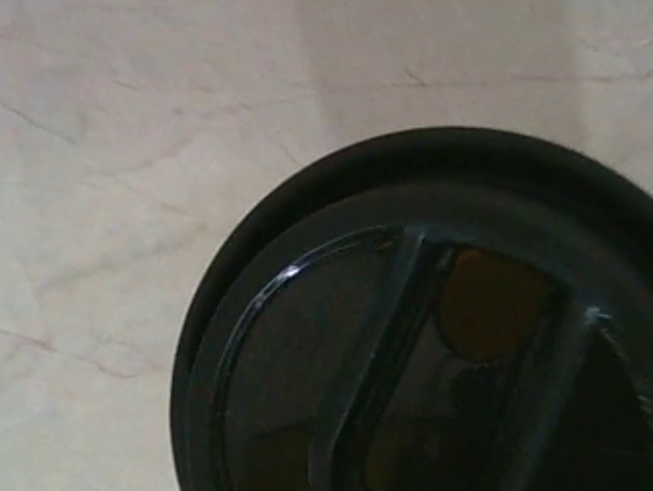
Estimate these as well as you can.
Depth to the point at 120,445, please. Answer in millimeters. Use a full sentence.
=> The depth of the point at 120,445 is 257 mm.
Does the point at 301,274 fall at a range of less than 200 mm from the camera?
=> Yes
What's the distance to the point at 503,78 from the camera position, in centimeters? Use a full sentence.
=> In this image, the depth of the point at 503,78 is roughly 22.1 cm.
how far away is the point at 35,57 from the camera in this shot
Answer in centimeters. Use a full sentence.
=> In this image, the depth of the point at 35,57 is roughly 26.9 cm.
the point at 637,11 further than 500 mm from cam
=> No
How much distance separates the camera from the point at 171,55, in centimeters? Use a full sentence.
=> The z-distance from the camera to the point at 171,55 is 25.4 cm.
